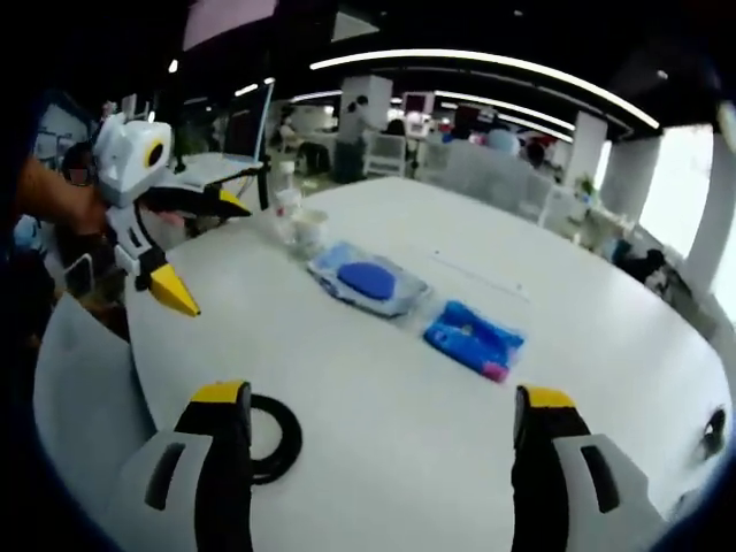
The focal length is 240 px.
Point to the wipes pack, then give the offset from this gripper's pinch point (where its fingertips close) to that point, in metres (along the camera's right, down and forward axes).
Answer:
(370, 280), offset (-0.025, -0.055, 0.286)

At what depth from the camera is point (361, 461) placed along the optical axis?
192 mm

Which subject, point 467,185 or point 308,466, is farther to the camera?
point 467,185

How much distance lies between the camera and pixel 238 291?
373 millimetres

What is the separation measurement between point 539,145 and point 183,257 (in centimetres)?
611.5

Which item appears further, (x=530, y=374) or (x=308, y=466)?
(x=530, y=374)

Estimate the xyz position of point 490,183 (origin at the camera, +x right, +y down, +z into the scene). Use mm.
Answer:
(577, -500, 1101)

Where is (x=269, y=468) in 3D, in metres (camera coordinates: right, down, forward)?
(-0.105, 0.181, 0.163)

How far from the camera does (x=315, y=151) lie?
12.338ft

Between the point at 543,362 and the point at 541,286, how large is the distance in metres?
0.232

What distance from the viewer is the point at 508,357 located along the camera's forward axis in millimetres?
289

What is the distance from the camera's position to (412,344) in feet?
1.064

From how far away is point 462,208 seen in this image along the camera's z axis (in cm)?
83.3

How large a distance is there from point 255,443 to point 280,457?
0.109 ft

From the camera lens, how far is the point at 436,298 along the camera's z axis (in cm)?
40.9

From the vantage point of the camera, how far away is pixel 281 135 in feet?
11.488

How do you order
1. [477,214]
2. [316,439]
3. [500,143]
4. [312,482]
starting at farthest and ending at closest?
1. [500,143]
2. [477,214]
3. [316,439]
4. [312,482]

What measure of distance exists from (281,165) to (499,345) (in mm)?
509
